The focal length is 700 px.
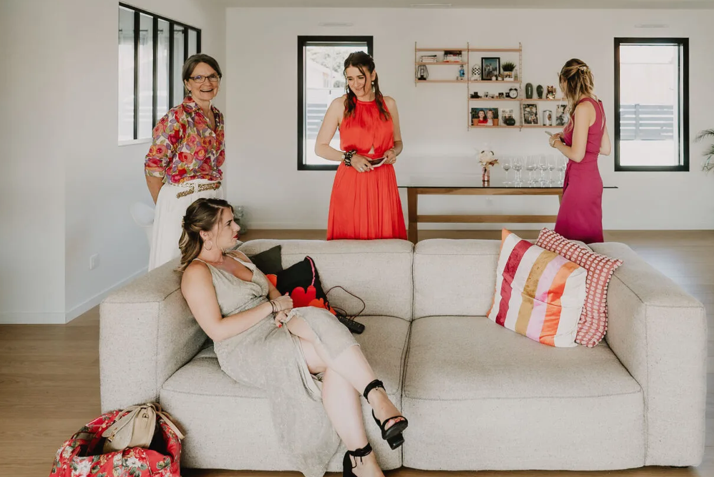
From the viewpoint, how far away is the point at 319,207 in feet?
28.0

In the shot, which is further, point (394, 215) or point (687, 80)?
point (687, 80)

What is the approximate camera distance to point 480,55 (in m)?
8.22

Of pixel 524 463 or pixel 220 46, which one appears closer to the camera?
pixel 524 463

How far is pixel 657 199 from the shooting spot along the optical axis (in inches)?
326

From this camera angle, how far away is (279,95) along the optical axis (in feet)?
27.4

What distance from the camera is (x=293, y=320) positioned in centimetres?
242

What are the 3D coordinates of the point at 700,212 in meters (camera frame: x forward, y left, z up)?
(8.27, -4.16, 0.31)

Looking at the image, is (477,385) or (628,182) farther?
(628,182)

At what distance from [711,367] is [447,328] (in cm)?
160

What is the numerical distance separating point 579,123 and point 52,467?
2954 millimetres

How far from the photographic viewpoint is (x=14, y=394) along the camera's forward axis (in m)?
3.31

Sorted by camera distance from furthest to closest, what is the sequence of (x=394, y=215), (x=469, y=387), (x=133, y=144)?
(x=133, y=144) → (x=394, y=215) → (x=469, y=387)

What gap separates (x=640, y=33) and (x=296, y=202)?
4.55 m

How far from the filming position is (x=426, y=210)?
334 inches

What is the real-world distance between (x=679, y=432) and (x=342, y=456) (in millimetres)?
1156

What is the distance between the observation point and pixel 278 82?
8350mm

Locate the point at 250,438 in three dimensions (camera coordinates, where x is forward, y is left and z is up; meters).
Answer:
(2.41, 0.36, -0.68)

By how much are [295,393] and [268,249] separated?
948 millimetres

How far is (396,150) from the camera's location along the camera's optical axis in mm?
3840

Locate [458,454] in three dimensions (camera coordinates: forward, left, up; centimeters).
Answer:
(237, -35, -74)

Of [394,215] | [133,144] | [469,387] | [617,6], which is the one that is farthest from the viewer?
[617,6]

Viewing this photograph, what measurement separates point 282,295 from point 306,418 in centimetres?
62
